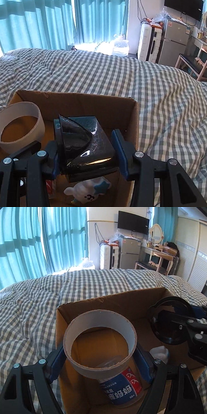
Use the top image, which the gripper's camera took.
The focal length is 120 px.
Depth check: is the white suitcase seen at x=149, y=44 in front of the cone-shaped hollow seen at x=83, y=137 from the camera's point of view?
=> No
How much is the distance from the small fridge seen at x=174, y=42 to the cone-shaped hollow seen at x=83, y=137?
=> 1.86 metres
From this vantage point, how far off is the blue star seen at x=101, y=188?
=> 0.15 metres
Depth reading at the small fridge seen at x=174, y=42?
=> 1.34 metres
